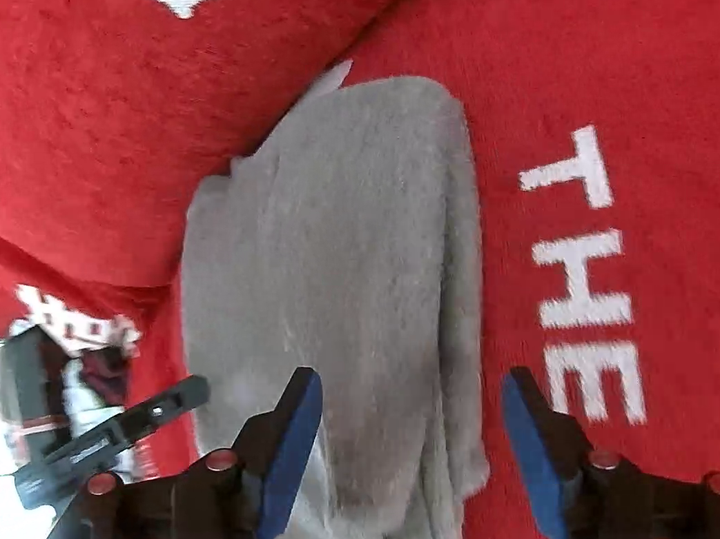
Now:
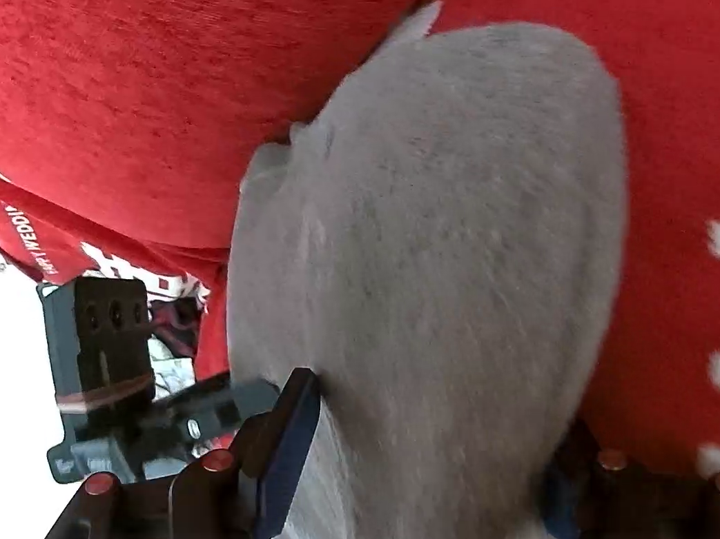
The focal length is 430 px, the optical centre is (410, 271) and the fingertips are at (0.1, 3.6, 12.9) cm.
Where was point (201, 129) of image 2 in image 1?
[161, 161]
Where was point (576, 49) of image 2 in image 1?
[439, 88]
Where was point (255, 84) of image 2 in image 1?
[210, 123]
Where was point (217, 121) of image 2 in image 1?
[175, 154]
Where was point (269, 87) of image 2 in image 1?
[220, 126]
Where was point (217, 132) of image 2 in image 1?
[172, 164]
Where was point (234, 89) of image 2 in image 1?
[194, 126]
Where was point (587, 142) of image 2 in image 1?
[449, 146]
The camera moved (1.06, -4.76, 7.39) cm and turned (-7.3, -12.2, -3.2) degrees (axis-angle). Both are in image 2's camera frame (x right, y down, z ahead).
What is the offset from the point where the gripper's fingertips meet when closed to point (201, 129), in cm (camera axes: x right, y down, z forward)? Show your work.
Same point in image 1: (161, 161)
Lens distortion: too large to triangulate
Depth by eye ≈ 26.5 cm
Right of the camera ≈ -14.7 cm
Down from the camera ≈ -10.0 cm
Offset = (right, down, depth) - fingertips = (-14.7, -10.0, 26.5) - (0.1, 3.6, 12.9) = (-14.8, -13.6, 13.6) cm
Between the fingers? no
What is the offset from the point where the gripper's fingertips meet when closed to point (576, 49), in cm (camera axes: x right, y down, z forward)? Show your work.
Same point in image 1: (439, 88)
Lens distortion: too large to triangulate
Depth by eye ≈ 11.2 cm
Right of the camera ≈ 5.1 cm
Down from the camera ≈ -6.9 cm
Offset = (right, down, depth) - fingertips = (5.1, -6.9, 11.2) - (0.1, 3.6, 12.9) = (5.0, -10.5, -1.7) cm
Between the fingers? no
